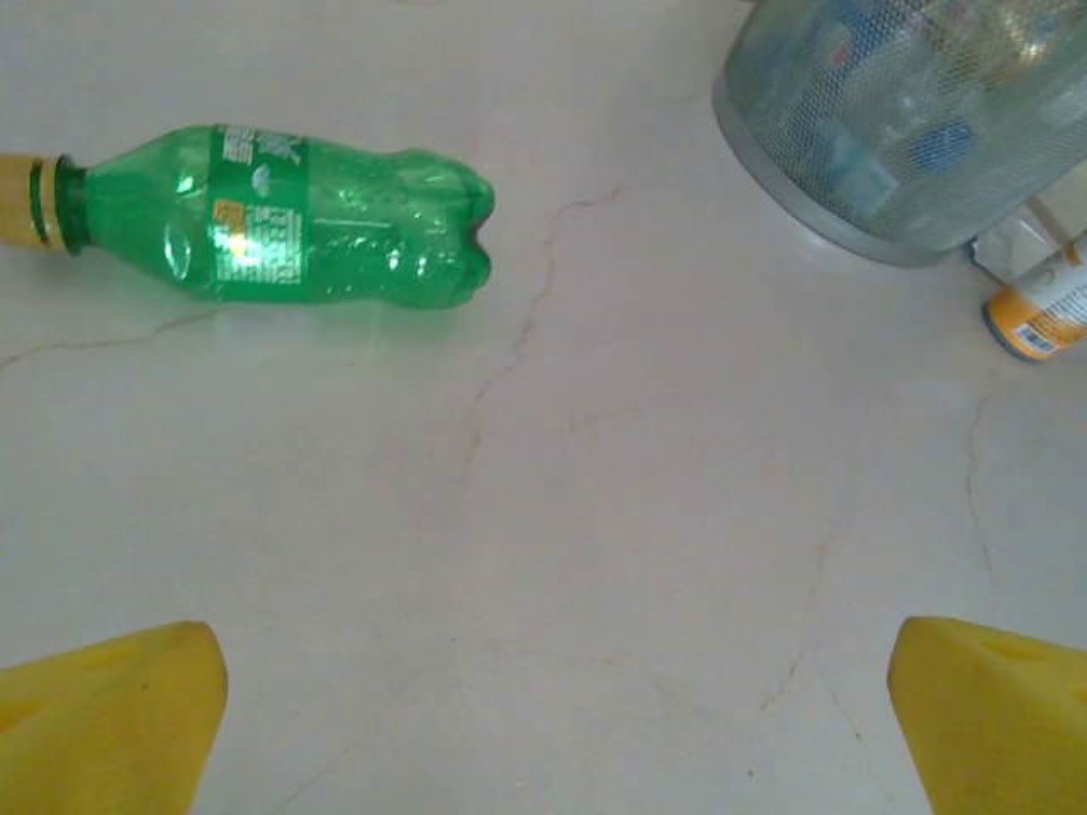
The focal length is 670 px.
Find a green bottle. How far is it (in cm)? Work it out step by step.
Position in the image: (228, 213)
Edges: (241, 300), (249, 129)
Apparent size = sqrt((249 - 241)^2 + (300 - 129)^2) = 171 px
Physical size: about 5.8 cm
Distance from the camera = focal length * physical size / apparent size = 670 * 5.8 / 171 = 22.7 cm
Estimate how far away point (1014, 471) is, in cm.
37.5
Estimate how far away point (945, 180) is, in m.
0.374
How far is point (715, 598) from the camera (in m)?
0.267
